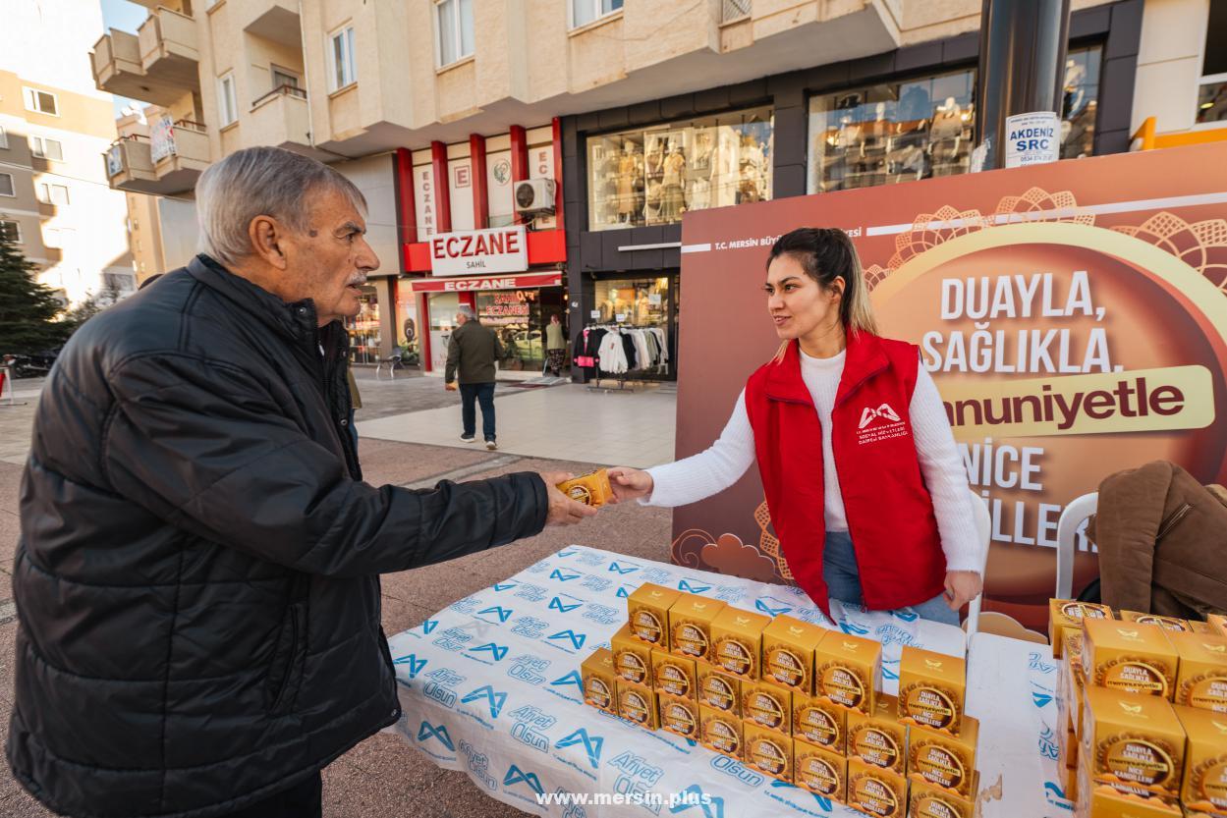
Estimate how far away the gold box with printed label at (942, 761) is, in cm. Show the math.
Edges: (965, 715), (965, 797)
True size ≈ 14.9 cm
Size in pixels = 797 - 715 = 82 px
Focal length ≈ 590 px
Depth = focal length * true size / size in pixels = 590 * 14.9 / 82 = 107.2 cm
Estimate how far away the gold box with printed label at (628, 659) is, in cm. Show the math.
Edges: (625, 624), (627, 681)
True size ≈ 13.6 cm
Size in pixels = sqrt((627 - 625)^2 + (681 - 624)^2) = 57 px
Depth = focal length * true size / size in pixels = 590 * 13.6 / 57 = 140.8 cm
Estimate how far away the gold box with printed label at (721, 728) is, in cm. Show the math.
Edges: (700, 705), (740, 759)
True size ≈ 14.7 cm
Size in pixels = sqrt((740 - 700)^2 + (759 - 705)^2) = 67 px
Depth = focal length * true size / size in pixels = 590 * 14.7 / 67 = 129.4 cm
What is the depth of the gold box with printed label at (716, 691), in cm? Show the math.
Edges: (697, 663), (740, 714)
True size ≈ 14.8 cm
Size in pixels = sqrt((740 - 697)^2 + (714 - 663)^2) = 67 px
Depth = focal length * true size / size in pixels = 590 * 14.8 / 67 = 130.3 cm
